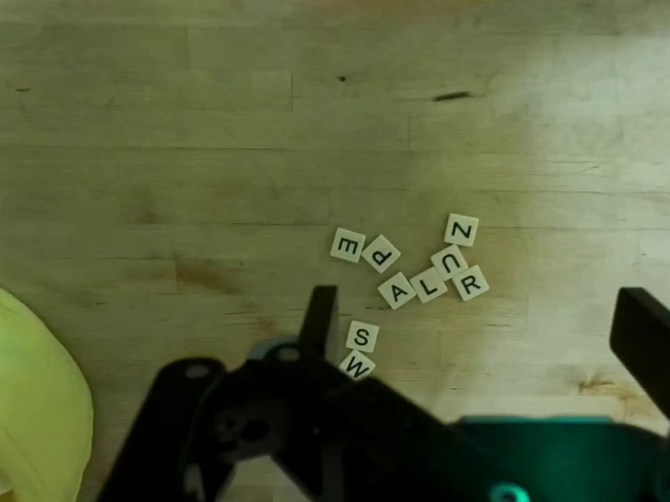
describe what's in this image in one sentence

A top-down view of a wooden surface with scattered letter tiles, a yellow-green object at the left edge, and dark gripper parts along the bottom and right.

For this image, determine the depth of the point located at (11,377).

around 32.4 centimeters

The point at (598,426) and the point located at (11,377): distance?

around 33.9 centimeters

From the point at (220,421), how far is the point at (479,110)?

around 26.0 centimeters

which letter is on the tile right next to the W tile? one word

S

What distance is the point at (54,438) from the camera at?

around 33.1 centimeters

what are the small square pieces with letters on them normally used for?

They're normally used for spelling out words in a word game.

